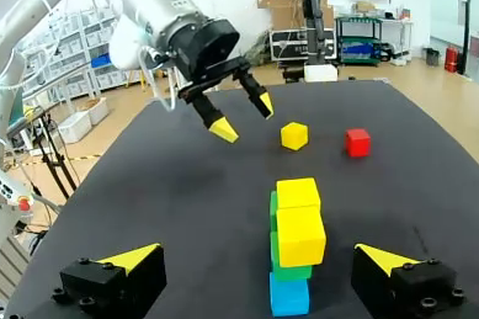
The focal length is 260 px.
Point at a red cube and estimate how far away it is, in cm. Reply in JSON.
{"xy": [356, 138], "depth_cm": 36.8}
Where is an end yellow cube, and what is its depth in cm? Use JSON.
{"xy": [293, 191], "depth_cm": 19.4}
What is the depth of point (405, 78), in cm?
305.2
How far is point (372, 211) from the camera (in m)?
0.28
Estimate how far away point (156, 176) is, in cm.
37.8
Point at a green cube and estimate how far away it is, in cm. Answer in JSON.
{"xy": [282, 274], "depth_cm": 18.7}
